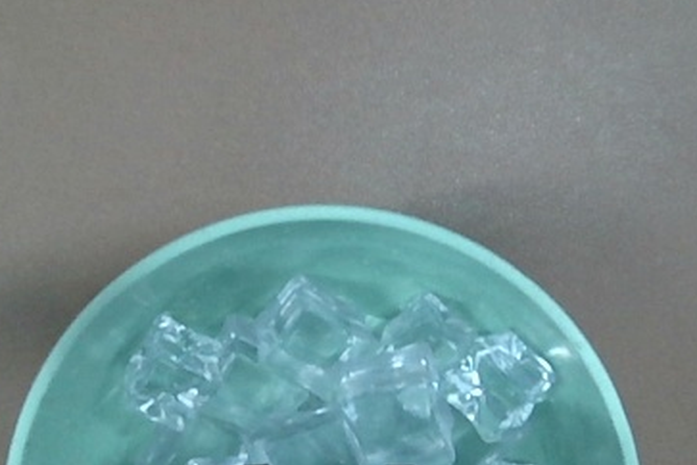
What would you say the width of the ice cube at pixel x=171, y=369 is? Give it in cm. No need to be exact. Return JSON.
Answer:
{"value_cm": 2}
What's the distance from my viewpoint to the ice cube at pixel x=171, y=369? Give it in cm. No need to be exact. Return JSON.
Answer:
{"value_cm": 18}
